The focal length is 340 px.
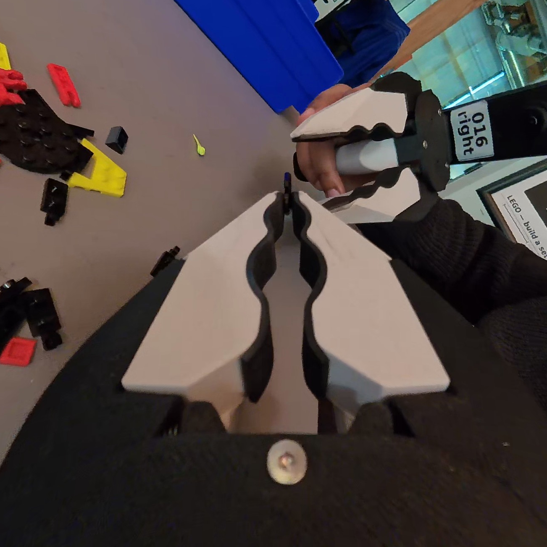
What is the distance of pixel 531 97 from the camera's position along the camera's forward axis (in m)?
0.19

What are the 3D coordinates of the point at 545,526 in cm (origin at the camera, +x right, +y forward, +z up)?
(3.8, 5.0, -3.4)

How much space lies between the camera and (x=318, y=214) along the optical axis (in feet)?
0.38

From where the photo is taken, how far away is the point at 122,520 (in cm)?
5.0

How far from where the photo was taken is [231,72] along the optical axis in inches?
14.50

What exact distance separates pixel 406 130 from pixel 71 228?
205 mm

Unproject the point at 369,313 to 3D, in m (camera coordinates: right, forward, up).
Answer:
(0.023, 0.081, -0.009)

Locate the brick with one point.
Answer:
(286, 188)

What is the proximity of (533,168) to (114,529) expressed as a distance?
0.95 metres

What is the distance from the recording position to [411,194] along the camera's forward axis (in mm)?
214

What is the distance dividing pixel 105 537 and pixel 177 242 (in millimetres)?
162

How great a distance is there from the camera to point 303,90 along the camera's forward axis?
15.74 inches

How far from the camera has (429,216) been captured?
0.38 meters

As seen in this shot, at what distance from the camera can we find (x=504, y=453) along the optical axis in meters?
0.06

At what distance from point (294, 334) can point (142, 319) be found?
185 millimetres
